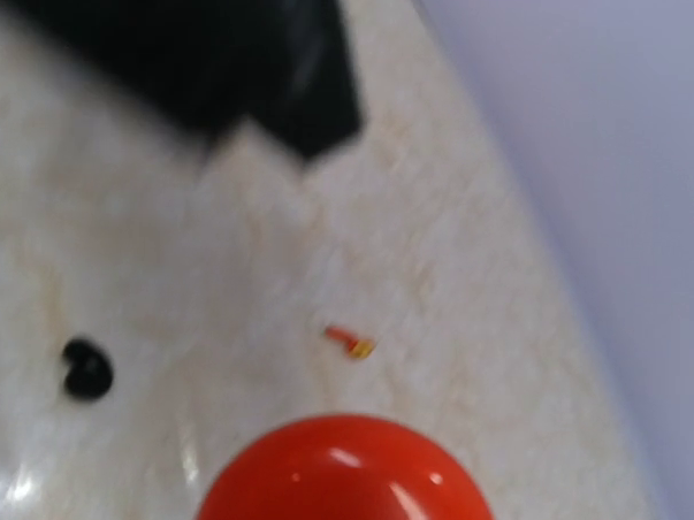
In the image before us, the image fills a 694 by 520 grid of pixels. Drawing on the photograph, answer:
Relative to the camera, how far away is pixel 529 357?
0.47m

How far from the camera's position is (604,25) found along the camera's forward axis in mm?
565

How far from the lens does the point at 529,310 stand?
503mm

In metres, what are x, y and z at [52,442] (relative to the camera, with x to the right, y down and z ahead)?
(-0.118, 0.073, 0.214)

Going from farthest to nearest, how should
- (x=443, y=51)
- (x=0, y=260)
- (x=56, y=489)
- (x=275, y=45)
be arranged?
(x=443, y=51) > (x=0, y=260) > (x=56, y=489) > (x=275, y=45)

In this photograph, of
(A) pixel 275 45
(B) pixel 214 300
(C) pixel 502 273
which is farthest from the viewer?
(C) pixel 502 273

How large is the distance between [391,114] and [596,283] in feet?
0.90

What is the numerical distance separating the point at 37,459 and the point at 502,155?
0.58m

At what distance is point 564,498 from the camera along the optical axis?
1.340 ft

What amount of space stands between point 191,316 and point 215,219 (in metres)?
0.07

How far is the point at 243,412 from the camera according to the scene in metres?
0.28

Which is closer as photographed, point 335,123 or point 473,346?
point 335,123

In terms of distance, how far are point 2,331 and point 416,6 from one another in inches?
24.69

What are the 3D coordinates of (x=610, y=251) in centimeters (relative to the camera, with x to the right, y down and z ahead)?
(26.7, -0.9, 56.8)

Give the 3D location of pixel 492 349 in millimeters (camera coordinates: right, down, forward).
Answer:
(110, 68, 437)

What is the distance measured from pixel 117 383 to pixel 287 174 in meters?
0.19

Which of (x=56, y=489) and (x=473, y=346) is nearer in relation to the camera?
(x=56, y=489)

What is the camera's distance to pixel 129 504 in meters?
0.22

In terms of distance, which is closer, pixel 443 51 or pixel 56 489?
pixel 56 489

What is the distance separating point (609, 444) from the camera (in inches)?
19.15

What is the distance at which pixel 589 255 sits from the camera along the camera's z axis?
584mm

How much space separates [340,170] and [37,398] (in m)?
0.27

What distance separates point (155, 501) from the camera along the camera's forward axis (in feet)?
0.76
